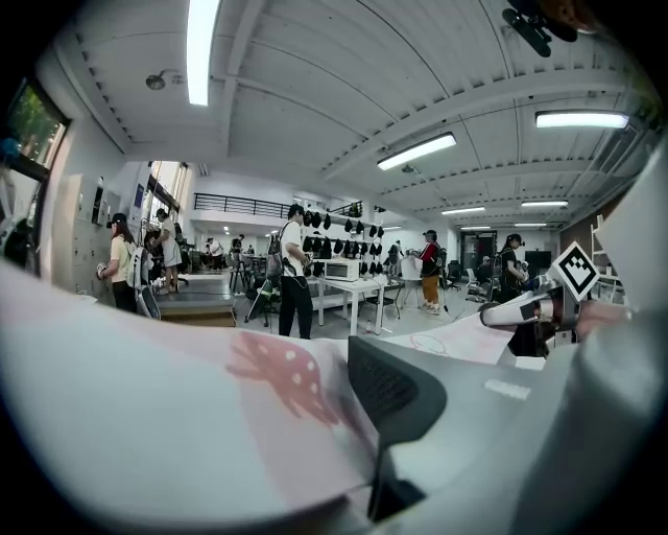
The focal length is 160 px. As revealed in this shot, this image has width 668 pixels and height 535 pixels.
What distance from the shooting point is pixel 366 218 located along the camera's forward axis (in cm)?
396.7

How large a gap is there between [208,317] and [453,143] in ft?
12.78

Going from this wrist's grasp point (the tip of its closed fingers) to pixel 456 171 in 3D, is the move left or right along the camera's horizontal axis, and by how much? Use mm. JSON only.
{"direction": "right", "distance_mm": 2369}

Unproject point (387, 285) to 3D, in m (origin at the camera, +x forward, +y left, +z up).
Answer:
(2.393, -0.810, -0.348)

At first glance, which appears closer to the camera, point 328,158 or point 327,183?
point 328,158

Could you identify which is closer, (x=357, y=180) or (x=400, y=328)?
(x=400, y=328)

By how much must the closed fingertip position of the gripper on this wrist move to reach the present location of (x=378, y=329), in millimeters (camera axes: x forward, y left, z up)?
(1945, -578, -864)

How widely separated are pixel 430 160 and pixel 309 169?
7.610 ft

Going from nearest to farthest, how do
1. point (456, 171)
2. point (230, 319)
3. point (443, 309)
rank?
1. point (230, 319)
2. point (456, 171)
3. point (443, 309)

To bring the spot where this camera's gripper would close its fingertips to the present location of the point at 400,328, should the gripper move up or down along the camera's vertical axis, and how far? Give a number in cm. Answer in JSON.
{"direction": "down", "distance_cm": 95.3}

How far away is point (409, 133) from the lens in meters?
1.50

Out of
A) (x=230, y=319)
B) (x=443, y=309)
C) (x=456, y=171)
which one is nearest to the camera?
(x=230, y=319)

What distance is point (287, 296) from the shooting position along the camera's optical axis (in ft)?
5.24

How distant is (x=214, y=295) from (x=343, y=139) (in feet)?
11.60

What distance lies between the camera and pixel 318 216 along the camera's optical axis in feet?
8.23

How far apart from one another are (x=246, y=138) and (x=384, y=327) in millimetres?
3643

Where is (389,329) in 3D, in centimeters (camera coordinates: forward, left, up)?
(220.5, -80.9, -99.5)

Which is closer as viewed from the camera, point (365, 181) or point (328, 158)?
point (328, 158)

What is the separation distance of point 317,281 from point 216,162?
269.2cm

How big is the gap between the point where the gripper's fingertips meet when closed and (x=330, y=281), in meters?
1.97

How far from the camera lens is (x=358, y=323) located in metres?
2.38

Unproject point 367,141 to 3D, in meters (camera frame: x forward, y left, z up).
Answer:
(1.968, -0.470, 1.804)

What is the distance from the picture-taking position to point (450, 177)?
8.674 feet

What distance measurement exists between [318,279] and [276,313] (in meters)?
1.07

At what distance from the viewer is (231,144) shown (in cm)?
193.1

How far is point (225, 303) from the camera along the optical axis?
2.24m

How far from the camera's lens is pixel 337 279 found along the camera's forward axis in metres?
2.11
